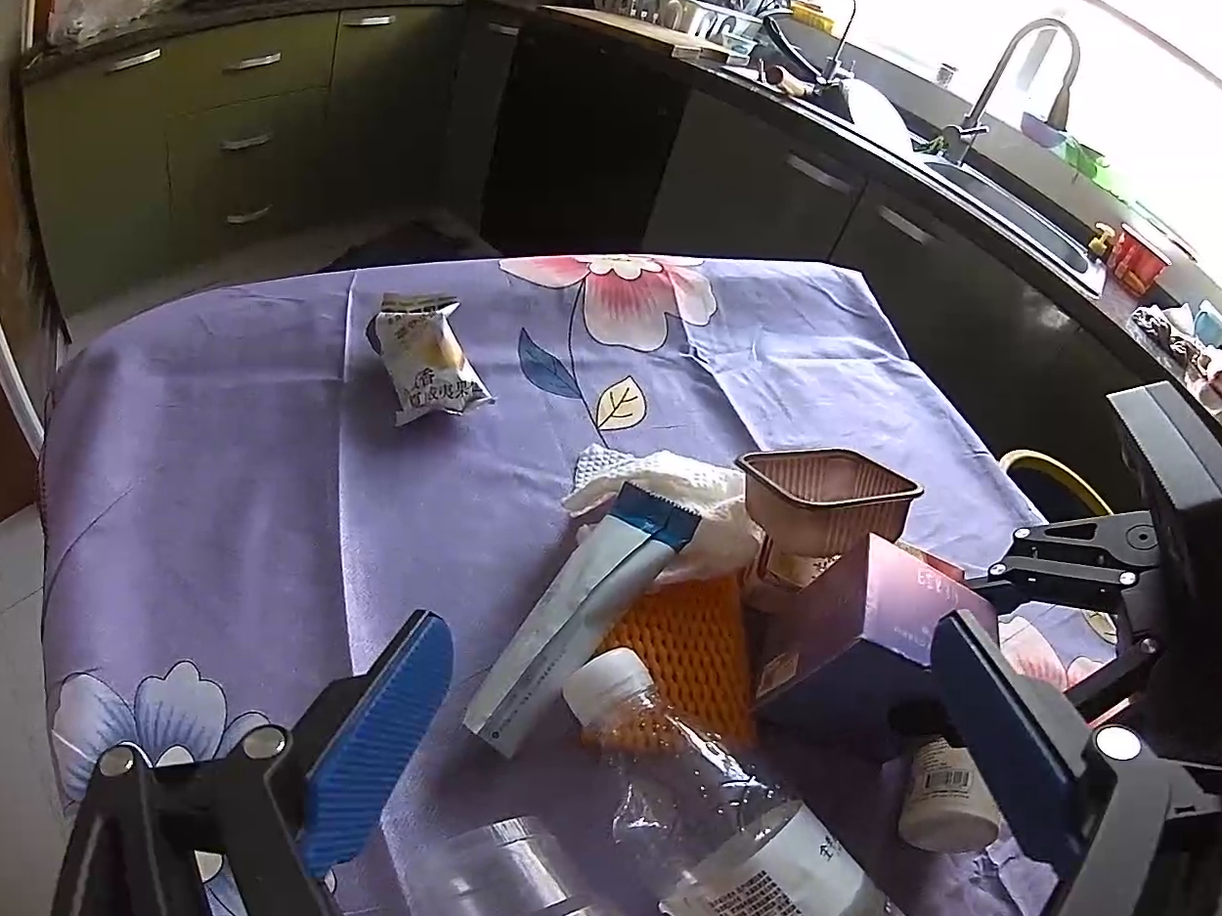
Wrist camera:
In this image, would the snack packet be right or left of the floral purple cloth near column 206, row 498? right
Tell me whether the floral purple cloth near column 206, row 498 is left or right of the blue-and-white tube in the image. left
Based on the photo, is the blue-and-white tube too wide to grip with fingers that open to 44 millimeters? Reply YES or NO. NO
To get to the blue-and-white tube, does the snack packet need to travel up or down in the frame? down
To land on the floral purple cloth near column 206, row 498, should the snack packet move up or down on screen? down
